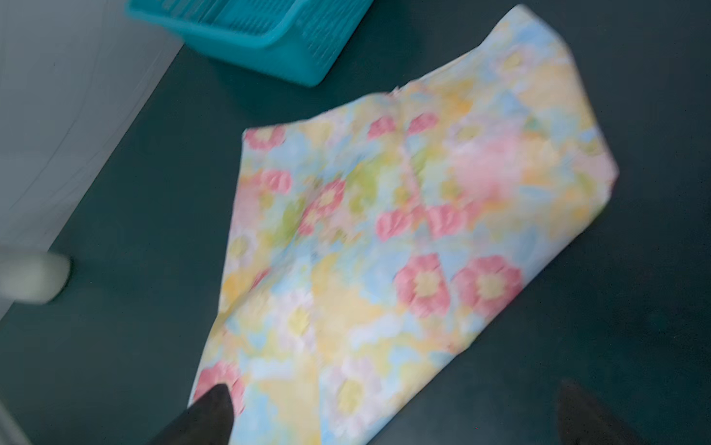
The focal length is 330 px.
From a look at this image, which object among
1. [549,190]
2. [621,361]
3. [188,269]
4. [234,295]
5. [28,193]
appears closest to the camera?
[621,361]

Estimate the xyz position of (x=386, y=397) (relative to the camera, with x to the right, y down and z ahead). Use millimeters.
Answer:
(26, 128, 257)

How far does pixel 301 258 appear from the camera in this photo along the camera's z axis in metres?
0.325

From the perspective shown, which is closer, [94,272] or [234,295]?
[234,295]

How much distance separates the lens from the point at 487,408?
0.237 metres

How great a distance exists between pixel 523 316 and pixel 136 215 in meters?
0.509

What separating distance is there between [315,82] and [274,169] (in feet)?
0.412

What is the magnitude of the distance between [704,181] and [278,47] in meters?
0.417

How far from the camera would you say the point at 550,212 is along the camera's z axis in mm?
256

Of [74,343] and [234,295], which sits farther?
[74,343]

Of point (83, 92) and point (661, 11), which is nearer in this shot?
point (661, 11)

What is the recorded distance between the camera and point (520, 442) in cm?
22.1

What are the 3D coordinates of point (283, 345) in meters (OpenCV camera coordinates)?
(-0.062, 0.102, 0.300)

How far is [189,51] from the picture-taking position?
61.2 centimetres

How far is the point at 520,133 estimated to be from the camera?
291mm

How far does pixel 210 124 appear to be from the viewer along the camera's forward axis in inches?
19.89

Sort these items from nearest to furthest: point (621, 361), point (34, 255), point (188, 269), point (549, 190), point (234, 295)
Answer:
point (621, 361)
point (549, 190)
point (234, 295)
point (188, 269)
point (34, 255)

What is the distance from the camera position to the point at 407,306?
27.3 centimetres

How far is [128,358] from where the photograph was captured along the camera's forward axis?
0.398 m

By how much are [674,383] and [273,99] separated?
500 mm

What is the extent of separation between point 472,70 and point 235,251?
1.067 ft

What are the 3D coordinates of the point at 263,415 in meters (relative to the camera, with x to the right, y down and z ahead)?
(-0.075, 0.152, 0.286)

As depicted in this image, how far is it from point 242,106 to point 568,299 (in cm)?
46.7
